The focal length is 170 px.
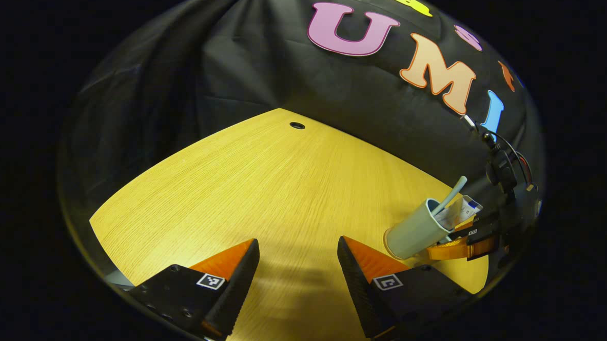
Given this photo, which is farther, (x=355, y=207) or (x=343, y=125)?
(x=343, y=125)

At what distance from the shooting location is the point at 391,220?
10.56 inches

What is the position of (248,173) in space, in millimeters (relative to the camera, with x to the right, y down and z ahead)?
(-90, 6, 258)

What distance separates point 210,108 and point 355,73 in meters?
0.597

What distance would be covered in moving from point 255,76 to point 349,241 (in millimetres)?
653

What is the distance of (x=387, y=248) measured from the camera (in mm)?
209

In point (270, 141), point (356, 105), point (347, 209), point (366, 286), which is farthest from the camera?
point (356, 105)

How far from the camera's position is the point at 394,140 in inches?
21.98

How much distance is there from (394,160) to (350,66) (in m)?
0.422

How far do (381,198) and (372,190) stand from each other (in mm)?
29

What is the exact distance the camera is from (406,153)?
0.569 metres

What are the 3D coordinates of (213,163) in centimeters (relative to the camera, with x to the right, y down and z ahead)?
(-15.2, -1.3, 24.8)

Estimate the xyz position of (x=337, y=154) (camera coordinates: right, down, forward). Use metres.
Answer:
(0.090, -0.048, 0.424)

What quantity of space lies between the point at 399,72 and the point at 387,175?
0.418m

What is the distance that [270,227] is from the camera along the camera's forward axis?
0.191 metres

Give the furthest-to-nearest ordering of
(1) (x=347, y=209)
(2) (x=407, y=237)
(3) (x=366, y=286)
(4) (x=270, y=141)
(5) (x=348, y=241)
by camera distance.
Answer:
(4) (x=270, y=141), (1) (x=347, y=209), (2) (x=407, y=237), (5) (x=348, y=241), (3) (x=366, y=286)

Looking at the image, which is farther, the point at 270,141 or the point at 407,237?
the point at 270,141

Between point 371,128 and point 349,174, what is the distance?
319mm

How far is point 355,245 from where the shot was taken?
0.122m

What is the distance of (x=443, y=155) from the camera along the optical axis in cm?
50.7

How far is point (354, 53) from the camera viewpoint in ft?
1.349

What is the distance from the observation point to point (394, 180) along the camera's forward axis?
40.9 cm
